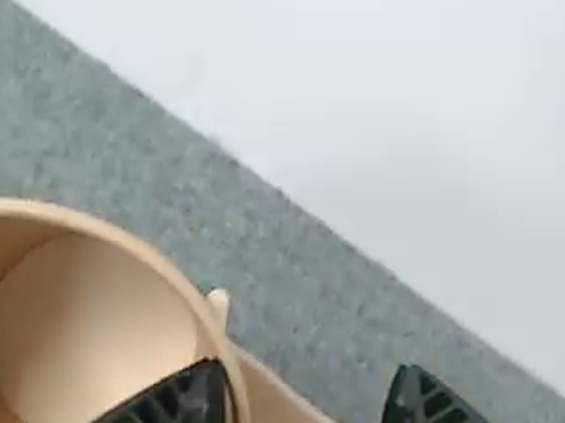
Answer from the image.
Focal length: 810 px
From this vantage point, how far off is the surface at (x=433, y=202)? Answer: 0.404 m.
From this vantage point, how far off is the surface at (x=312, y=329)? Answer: 0.417 m.
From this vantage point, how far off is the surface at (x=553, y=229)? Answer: 0.383 m.
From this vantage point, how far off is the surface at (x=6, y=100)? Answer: 0.421 m.
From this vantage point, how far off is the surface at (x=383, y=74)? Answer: 0.370 m.
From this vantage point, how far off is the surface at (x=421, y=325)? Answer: 0.441 m.
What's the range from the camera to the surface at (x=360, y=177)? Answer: 0.414 m.
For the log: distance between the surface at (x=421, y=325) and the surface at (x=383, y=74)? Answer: 0.146 m.
